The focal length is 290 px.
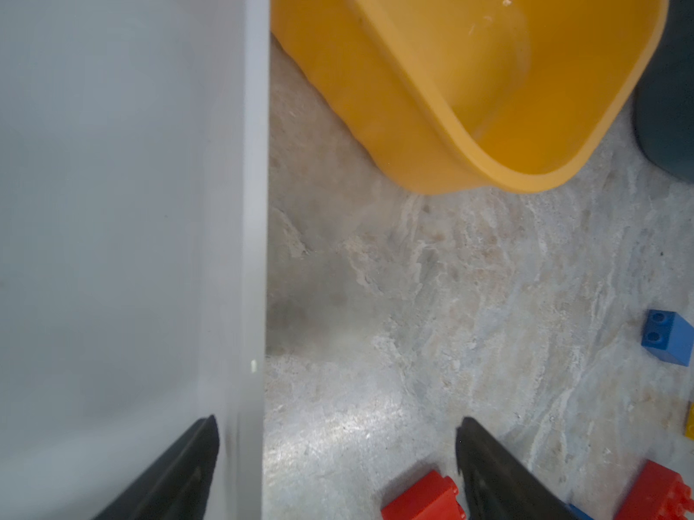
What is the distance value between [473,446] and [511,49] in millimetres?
213

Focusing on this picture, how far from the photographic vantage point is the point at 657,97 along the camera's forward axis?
0.227 meters

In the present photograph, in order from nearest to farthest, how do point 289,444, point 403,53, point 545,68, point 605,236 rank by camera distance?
1. point 403,53
2. point 289,444
3. point 545,68
4. point 605,236

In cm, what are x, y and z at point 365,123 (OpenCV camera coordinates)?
(0.7, -5.5, 12.7)

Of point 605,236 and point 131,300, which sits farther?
point 605,236

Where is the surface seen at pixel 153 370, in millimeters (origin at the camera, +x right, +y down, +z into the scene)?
(-78, 42, 114)

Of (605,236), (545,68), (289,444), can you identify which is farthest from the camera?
(605,236)

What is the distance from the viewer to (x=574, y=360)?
8.67 inches

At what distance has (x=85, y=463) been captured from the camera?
0.345 ft

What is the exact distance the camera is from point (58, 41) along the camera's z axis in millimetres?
101

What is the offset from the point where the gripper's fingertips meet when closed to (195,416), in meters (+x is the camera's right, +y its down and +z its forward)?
(-0.061, 0.010, 0.029)

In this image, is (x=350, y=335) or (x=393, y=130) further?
(x=350, y=335)

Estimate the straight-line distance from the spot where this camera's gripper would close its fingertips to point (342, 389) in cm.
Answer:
5.6

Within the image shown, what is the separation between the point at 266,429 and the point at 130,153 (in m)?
0.123

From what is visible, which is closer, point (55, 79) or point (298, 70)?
point (55, 79)

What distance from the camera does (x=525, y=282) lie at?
20.0 cm

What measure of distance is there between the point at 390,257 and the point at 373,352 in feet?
0.158

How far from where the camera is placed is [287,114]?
0.445ft

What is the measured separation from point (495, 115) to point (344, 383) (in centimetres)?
17.2

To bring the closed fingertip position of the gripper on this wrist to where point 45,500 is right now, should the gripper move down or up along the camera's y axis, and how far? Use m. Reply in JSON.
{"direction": "down", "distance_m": 0.029}

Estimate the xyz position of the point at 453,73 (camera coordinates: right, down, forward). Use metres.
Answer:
(0.060, -0.100, 0.171)

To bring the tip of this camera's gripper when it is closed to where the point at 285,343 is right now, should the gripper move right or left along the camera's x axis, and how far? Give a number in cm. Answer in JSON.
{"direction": "left", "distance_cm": 2.5}

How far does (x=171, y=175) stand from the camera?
0.116m

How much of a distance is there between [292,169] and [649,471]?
0.367 m

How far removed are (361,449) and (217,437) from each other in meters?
0.090

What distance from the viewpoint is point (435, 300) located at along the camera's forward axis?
171mm

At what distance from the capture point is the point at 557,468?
0.213 metres
